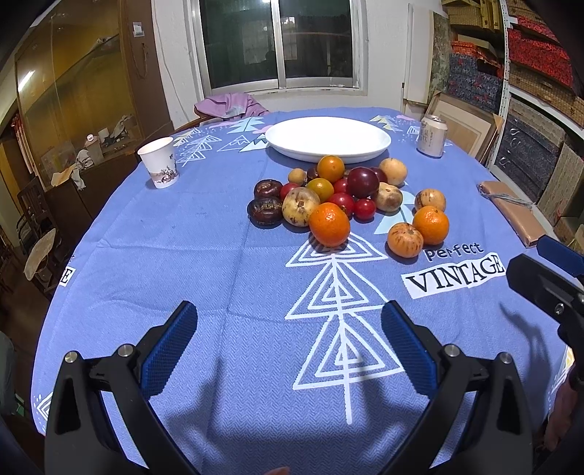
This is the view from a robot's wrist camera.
[request] Can you tell how far the spot at pixel (344, 143) is from the camera in inches?
[reply] The camera is 17.4 inches from the spot at pixel (344, 143).
[request] Can you tell how far the spot at pixel (144, 197) is from the camera in inches?
[reply] The camera is 14.0 inches from the spot at pixel (144, 197).
[request] Can you tell how far the spot at pixel (270, 105) is from the camera in inches?
[reply] The camera is 52.2 inches from the spot at pixel (270, 105).
[request] Can you tell how far the spot at pixel (195, 145) is from the camera in inches?
[reply] The camera is 20.8 inches from the spot at pixel (195, 145).
[request] Can you tell how far the spot at pixel (180, 91) is from the camera in inches?
[reply] The camera is 45.0 inches from the spot at pixel (180, 91).
[request] Can you tell how far the spot at pixel (453, 274) is from the camera in inches?
[reply] The camera is 7.6 inches from the spot at pixel (453, 274).
